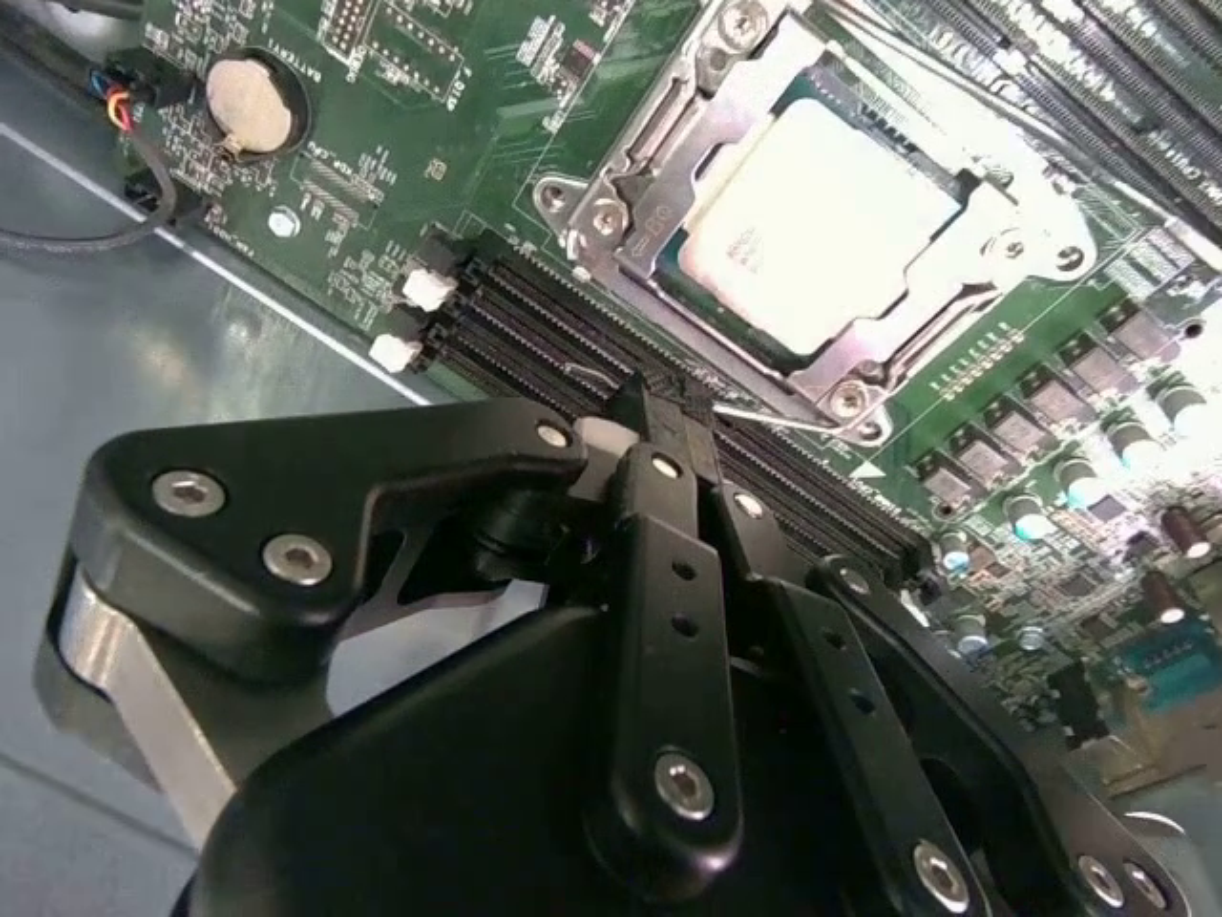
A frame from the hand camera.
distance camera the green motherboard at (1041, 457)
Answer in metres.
about 0.182 m
